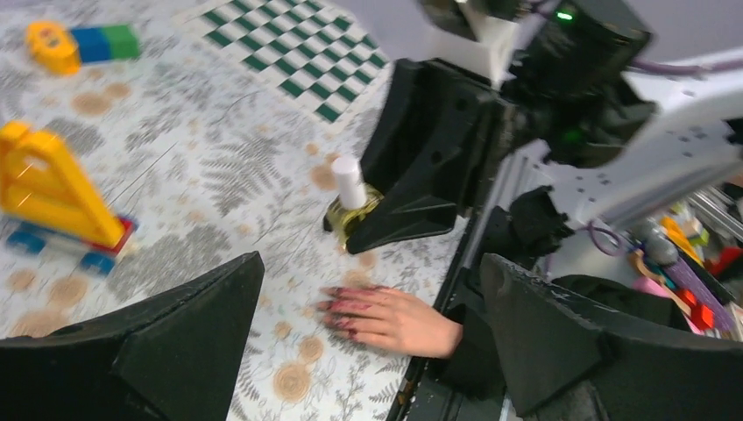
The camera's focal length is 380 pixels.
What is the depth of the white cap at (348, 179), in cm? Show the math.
Actual size ≈ 3.2 cm
Opposite edges: (343, 156), (356, 208)
Size in pixels = √((356 - 343)² + (208 - 156)²) = 54 px
Depth = focal length · actual size / size in pixels = 380 · 3.2 / 54 = 22.5 cm
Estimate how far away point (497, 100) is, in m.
0.21
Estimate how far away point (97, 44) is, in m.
0.49
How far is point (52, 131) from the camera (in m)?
0.44
